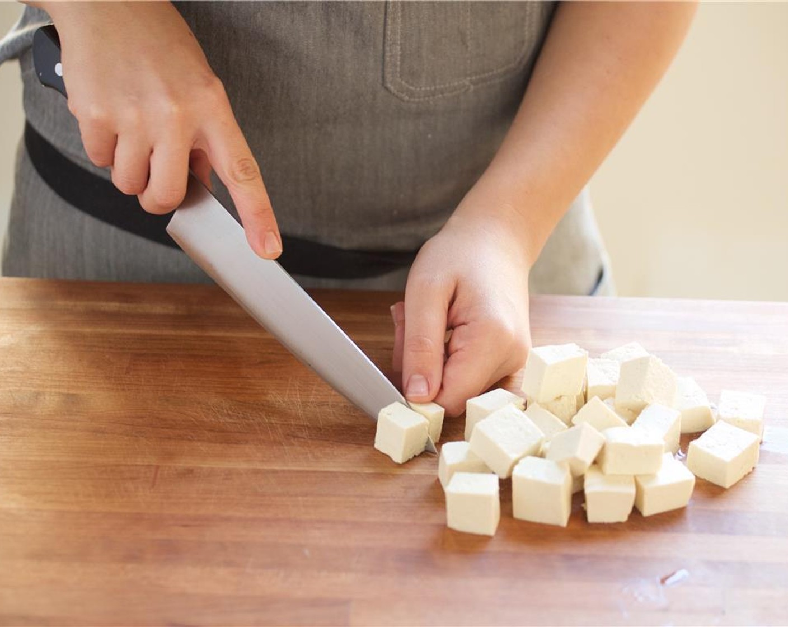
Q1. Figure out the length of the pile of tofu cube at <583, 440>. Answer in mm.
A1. 170

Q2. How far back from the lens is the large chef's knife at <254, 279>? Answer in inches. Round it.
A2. 24

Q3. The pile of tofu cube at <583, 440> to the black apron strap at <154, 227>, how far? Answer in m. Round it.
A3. 0.29

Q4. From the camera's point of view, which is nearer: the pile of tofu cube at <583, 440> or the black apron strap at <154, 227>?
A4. pile of tofu cube

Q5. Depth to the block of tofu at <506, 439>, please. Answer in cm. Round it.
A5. 58

